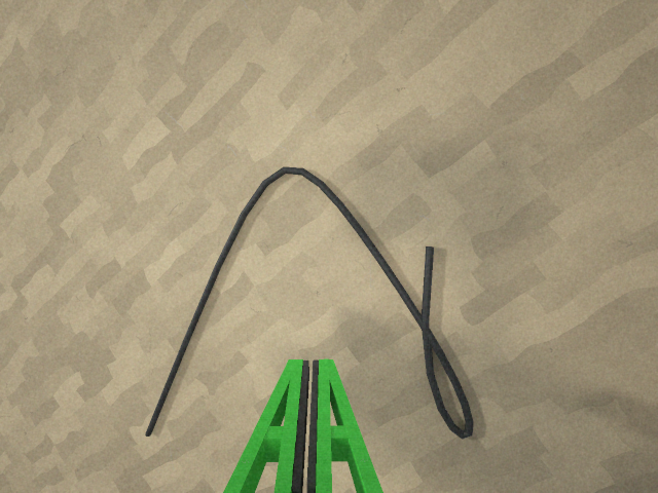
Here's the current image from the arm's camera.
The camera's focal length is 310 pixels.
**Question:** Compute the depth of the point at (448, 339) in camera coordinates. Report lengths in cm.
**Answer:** Around 12.5 centimetres

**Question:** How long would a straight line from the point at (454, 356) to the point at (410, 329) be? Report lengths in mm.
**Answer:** Around 20 millimetres

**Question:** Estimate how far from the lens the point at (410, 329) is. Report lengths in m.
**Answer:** Around 0.129 metres

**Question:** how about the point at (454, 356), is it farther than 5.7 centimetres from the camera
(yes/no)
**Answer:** Yes

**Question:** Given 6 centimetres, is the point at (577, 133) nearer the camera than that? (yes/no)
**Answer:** No

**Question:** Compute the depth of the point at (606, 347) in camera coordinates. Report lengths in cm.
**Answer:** Around 11.0 centimetres

